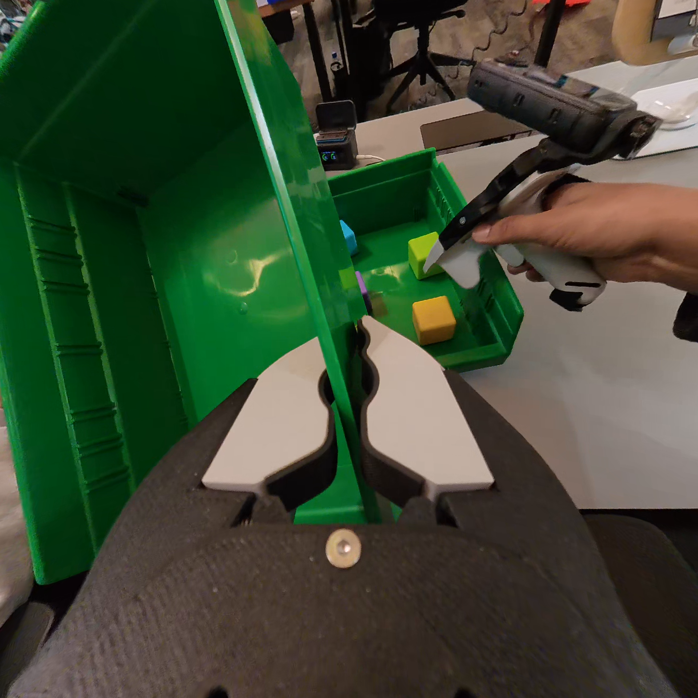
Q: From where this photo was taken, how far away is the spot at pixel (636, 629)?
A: 7.9 in
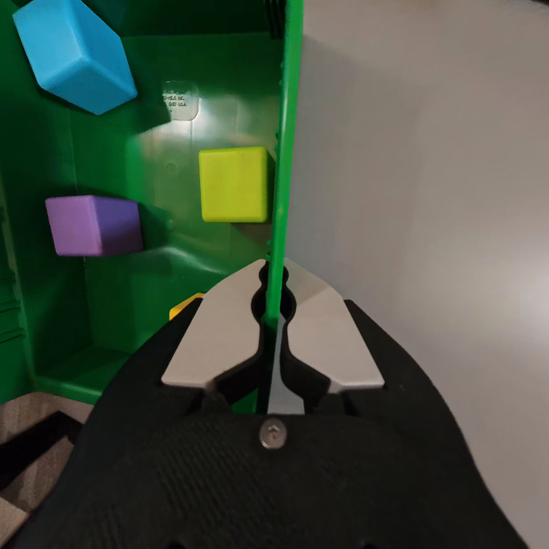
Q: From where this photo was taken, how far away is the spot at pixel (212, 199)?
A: 5.5 in
